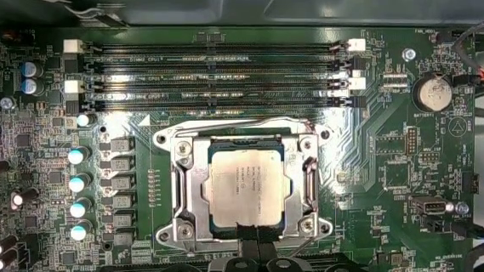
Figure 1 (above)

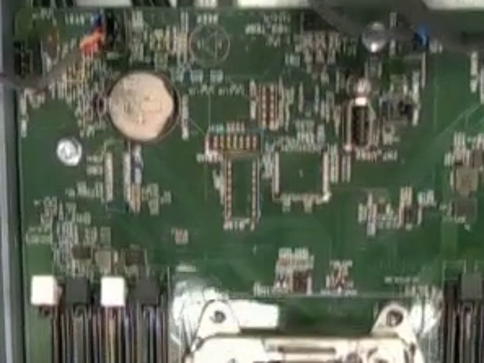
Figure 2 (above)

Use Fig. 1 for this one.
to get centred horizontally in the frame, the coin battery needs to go left.
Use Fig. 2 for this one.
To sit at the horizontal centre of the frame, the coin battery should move right.
